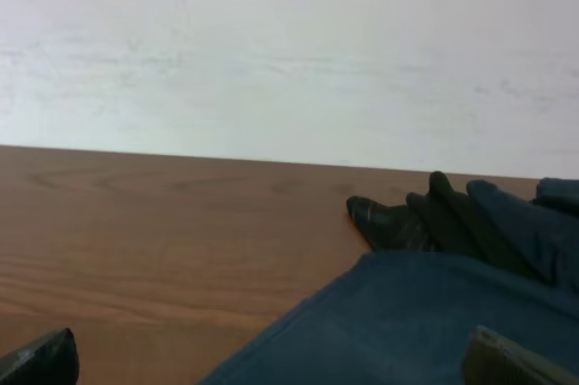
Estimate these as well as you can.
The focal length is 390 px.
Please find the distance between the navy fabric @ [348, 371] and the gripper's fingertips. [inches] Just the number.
8.3

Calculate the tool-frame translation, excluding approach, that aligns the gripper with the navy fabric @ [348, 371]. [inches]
right: 2.2, down: 5.8

